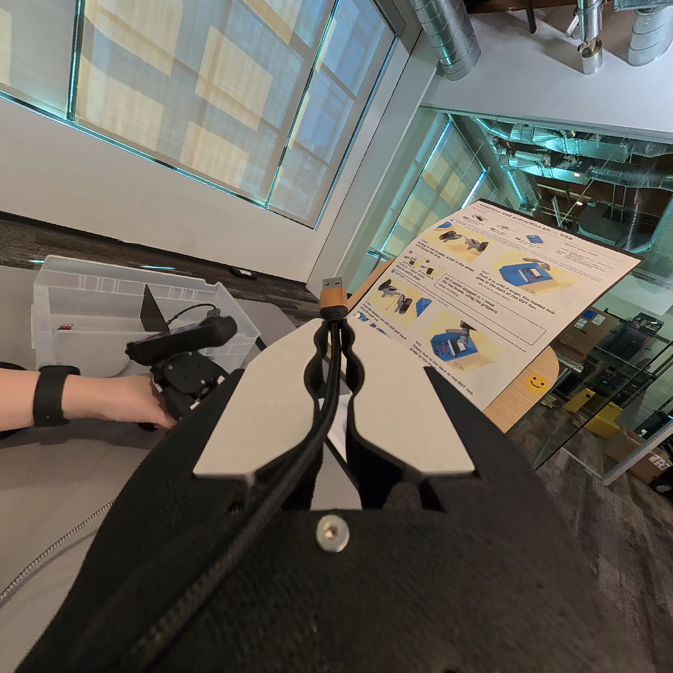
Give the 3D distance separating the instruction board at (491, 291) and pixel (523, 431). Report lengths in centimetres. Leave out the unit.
338
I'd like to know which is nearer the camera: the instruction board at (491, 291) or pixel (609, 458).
instruction board at (491, 291)
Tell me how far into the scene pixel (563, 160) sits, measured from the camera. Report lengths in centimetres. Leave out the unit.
340
